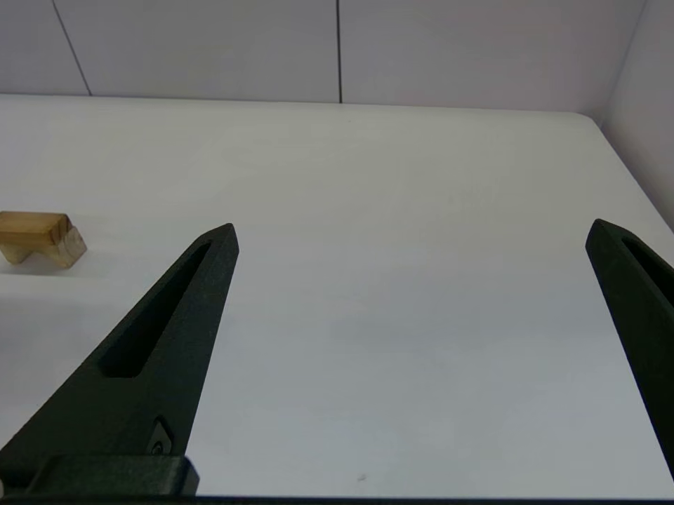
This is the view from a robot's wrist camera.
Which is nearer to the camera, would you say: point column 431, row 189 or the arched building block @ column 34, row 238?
The arched building block @ column 34, row 238.
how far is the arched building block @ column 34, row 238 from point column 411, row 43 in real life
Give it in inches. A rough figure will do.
About 20 inches.
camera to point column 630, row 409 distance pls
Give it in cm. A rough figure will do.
About 31 centimetres.
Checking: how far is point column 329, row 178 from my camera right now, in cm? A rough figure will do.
About 53 centimetres.
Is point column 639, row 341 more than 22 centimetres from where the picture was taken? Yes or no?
No.
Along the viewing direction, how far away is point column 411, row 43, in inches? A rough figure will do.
About 24 inches.
